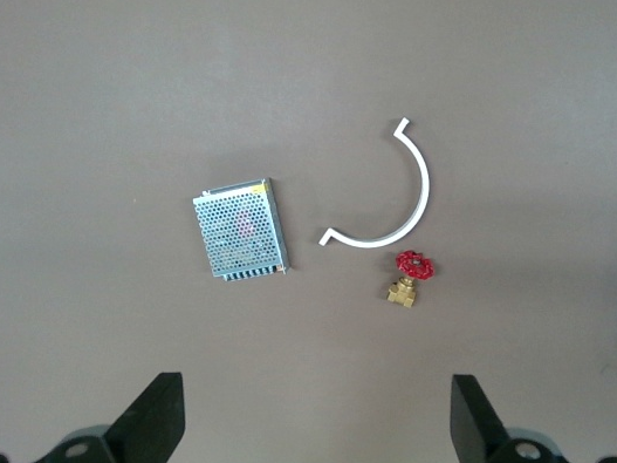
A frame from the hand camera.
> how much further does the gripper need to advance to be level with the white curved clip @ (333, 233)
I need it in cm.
Around 44.2 cm
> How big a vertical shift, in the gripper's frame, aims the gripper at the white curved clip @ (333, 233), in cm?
Up 1.5 cm
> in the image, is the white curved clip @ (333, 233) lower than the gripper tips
No
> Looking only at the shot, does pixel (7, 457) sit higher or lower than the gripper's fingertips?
Lower
